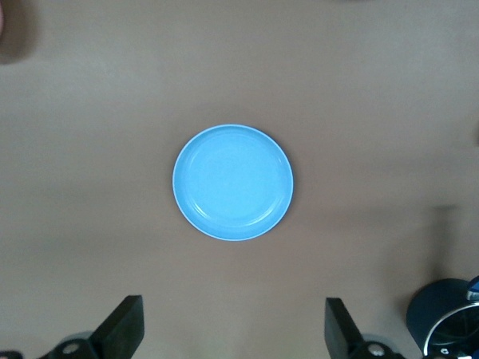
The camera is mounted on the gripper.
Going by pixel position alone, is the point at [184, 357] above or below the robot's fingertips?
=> Below.
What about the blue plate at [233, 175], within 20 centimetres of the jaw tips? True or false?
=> False.
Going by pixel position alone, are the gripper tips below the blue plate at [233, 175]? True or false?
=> True.
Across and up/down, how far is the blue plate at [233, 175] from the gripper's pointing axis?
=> Left by 2.6 centimetres, up by 4.7 centimetres.
